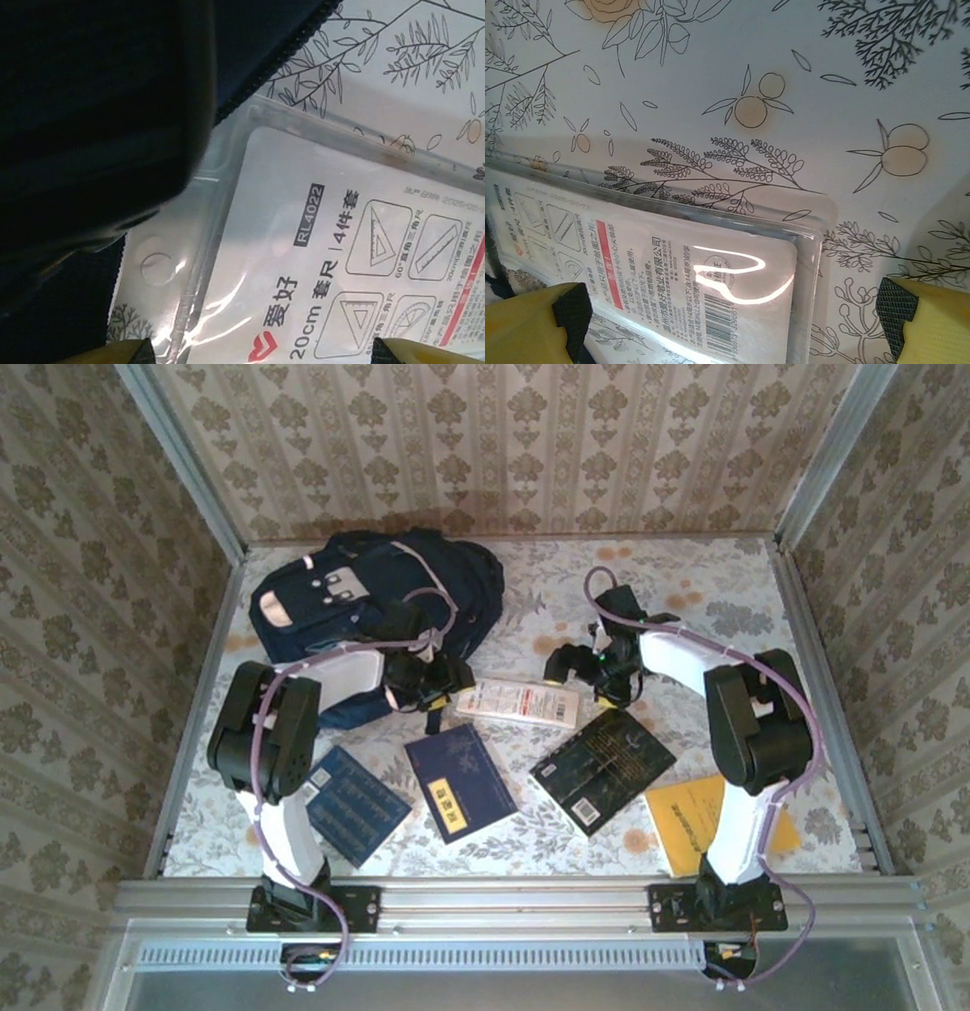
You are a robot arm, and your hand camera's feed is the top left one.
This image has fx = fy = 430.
### State whether the ruler pack at pixel [373, 256] appears left or right of the gripper.
Right!

### What's the approach distance from the fingertips to the ruler pack at pixel [373, 256]?
That'd be 4.7 centimetres.

